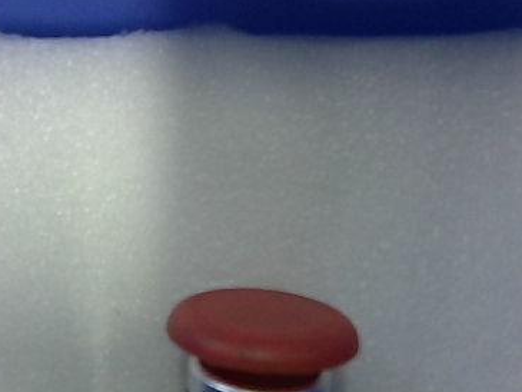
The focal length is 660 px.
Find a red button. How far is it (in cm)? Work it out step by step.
Pixel: (261, 334)
Edge pixels: (168, 330), (357, 349)
Size in pixels = sqrt((357 - 168)^2 + (349 - 330)^2) = 190 px
Physical size: about 3.7 cm
Depth = focal length * physical size / size in pixels = 660 * 3.7 / 190 = 12.9 cm
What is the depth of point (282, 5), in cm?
14.1
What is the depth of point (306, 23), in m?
0.147
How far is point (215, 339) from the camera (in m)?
0.125
